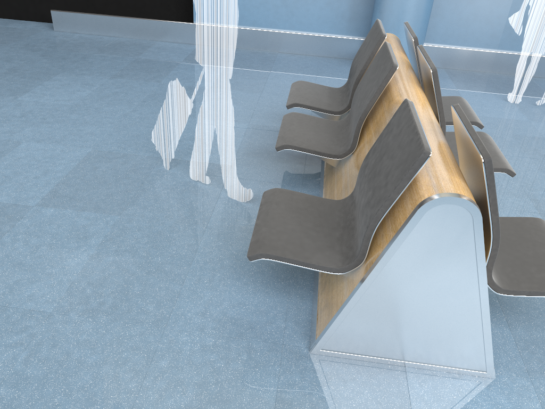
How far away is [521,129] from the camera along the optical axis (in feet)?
13.4

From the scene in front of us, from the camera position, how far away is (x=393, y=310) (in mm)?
1734

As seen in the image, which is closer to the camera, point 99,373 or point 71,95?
point 99,373

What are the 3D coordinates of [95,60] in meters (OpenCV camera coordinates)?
(-1.87, -1.52, 4.99)

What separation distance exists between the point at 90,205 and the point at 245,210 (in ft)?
2.88

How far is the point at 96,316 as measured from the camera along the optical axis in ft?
6.53

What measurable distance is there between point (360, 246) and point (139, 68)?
12.7ft

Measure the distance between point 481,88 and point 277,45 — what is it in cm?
237

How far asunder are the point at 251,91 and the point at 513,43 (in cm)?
317

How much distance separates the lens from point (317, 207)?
2097mm

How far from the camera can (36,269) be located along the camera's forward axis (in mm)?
2213

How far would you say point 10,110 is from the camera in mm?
3743

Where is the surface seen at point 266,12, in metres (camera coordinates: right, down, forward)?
(-0.07, -2.24, 5.52)

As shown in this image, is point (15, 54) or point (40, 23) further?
point (40, 23)

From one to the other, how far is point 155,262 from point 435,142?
1.40m

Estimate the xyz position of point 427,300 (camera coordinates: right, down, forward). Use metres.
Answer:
(0.55, 0.34, 1.69)

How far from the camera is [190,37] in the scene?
574 centimetres

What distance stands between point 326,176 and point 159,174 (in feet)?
3.50

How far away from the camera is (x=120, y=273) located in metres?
2.23

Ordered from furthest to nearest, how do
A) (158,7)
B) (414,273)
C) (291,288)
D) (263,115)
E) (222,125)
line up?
(158,7) → (263,115) → (222,125) → (291,288) → (414,273)

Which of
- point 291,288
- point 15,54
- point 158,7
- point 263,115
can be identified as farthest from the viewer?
point 158,7

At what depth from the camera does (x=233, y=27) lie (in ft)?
7.62

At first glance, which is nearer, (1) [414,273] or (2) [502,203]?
(1) [414,273]
